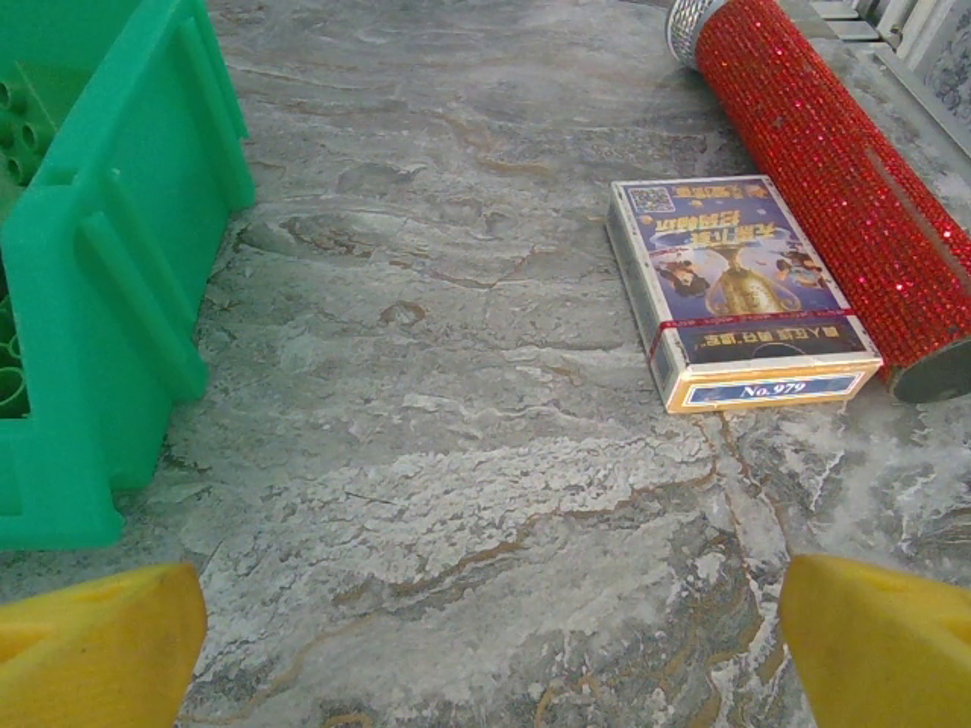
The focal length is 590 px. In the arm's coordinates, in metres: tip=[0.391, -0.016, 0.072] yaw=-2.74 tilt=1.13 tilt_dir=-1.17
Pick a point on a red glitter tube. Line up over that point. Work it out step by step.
Red glitter tube: pixel (895, 251)
Spot straight below the gripper: (493, 670)
Gap right in the image ~ 0.119 m
Gap up in the image ~ 0.101 m
Image right, in the arm's axes = (cos(yaw), sin(yaw)) = (cos(-2.74), sin(-2.74)) = (-0.920, -0.391)
Image up, in the arm's axes = (-sin(yaw), cos(yaw)) = (0.391, -0.920)
Move = gap right * image right + gap up * image up = 0.119 * (-0.920, -0.391) + 0.101 * (0.391, -0.920) = (-0.070, -0.139) m
New position = tip + move = (0.391, -0.016) + (-0.070, -0.139) = (0.321, -0.155) m
Distance to move = sqrt((-0.070)**2 + (-0.139)**2) = 0.156 m
Lined up to begin with (within 0.02 m)? 0.156 >= 0.02, so no
